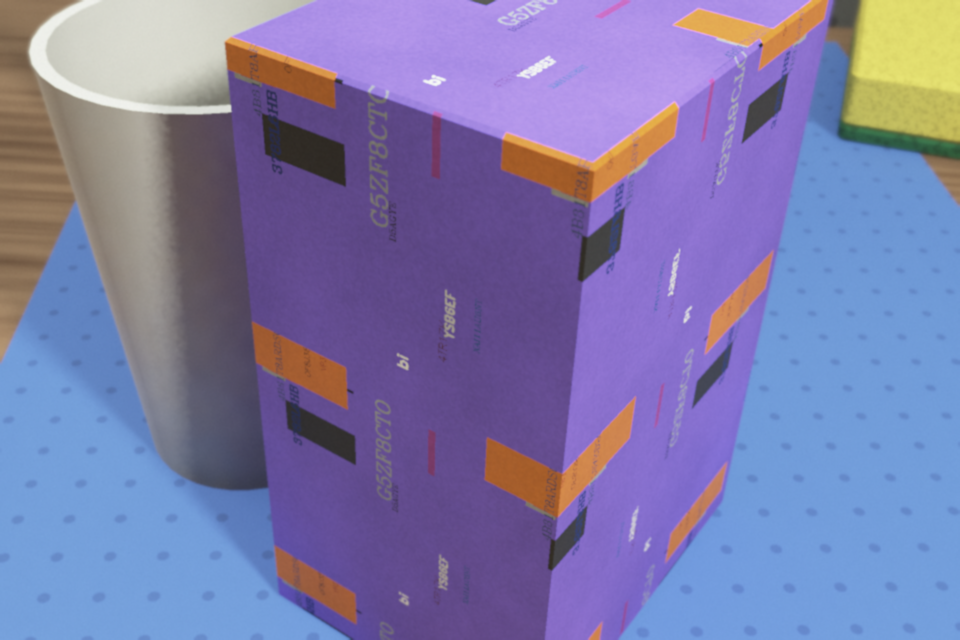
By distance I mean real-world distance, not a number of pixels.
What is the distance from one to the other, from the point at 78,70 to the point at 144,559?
4.36 inches

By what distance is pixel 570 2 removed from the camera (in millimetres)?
199

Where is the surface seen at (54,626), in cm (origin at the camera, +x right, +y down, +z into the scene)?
(-9.2, 6.6, 25.0)

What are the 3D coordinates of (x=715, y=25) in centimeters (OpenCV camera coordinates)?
(3.9, -4.9, 19.3)

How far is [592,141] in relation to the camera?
0.517 feet

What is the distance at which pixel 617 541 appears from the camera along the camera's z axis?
0.734 ft

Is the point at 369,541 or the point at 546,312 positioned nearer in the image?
the point at 546,312

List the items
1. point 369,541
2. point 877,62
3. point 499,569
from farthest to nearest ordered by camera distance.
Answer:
point 877,62
point 369,541
point 499,569

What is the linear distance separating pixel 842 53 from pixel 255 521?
36.5 centimetres

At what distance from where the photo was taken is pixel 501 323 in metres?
0.18

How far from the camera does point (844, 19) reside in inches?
32.59

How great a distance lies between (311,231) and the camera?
0.630 feet

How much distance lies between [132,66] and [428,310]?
12.5cm

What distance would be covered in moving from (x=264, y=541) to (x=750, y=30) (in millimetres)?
159

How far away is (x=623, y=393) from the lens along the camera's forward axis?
0.20 meters

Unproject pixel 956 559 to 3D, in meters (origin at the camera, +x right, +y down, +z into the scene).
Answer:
(0.113, 0.057, 0.275)

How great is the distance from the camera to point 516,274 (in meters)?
0.17

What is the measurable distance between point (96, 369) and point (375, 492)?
0.448 ft

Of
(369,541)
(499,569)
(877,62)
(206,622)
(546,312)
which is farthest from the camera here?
(877,62)

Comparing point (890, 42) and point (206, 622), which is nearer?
point (206, 622)

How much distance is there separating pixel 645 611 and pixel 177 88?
16.4 cm

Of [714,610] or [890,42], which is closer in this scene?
[714,610]

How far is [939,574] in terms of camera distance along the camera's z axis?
0.27 metres
